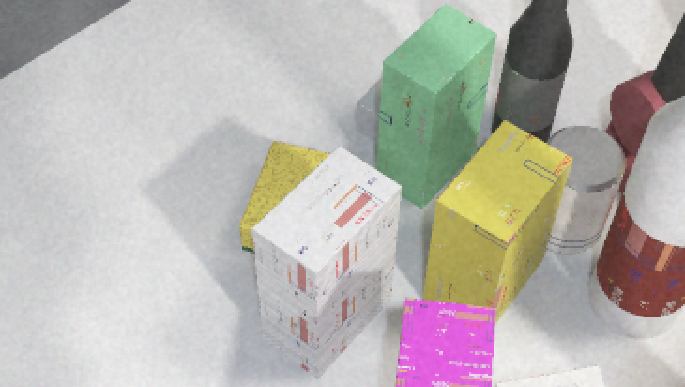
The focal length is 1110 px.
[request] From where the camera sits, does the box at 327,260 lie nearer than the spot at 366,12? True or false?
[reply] True
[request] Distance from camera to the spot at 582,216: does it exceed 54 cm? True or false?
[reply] True
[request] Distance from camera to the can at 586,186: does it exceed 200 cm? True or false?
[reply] False
